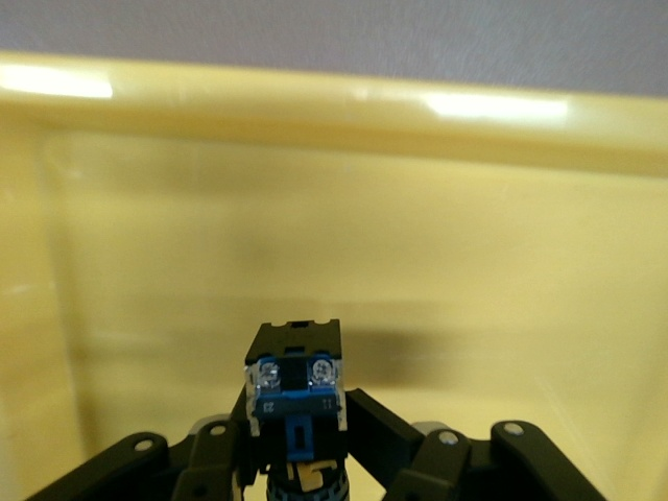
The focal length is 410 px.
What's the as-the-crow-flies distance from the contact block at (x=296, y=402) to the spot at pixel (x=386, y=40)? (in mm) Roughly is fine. 121 millimeters
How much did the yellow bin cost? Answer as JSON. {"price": null, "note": "can't tell from the photo"}
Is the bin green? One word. No
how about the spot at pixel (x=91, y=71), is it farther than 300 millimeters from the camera nope
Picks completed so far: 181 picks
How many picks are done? 181 picks
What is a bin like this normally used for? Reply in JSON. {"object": "bin", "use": "holding or storing items"}
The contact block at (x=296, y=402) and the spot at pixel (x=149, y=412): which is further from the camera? the spot at pixel (x=149, y=412)
